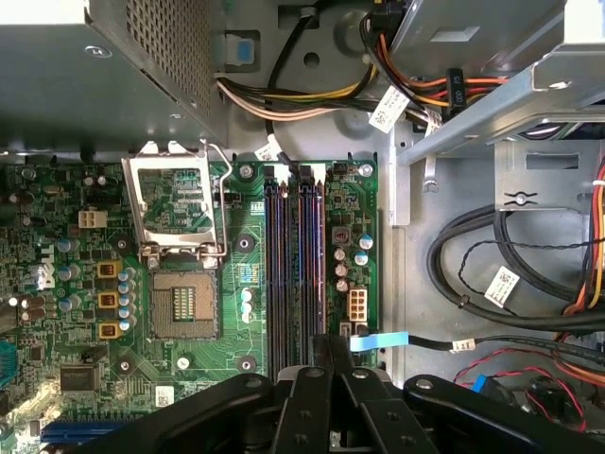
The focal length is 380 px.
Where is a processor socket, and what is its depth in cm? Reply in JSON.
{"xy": [180, 303], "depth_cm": 22.8}
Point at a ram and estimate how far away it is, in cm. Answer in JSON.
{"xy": [314, 275], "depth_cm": 22.2}
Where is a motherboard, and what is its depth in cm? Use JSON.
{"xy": [76, 283], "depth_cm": 22.9}
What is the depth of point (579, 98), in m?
0.12
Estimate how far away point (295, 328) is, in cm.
22.6
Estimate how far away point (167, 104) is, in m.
0.14
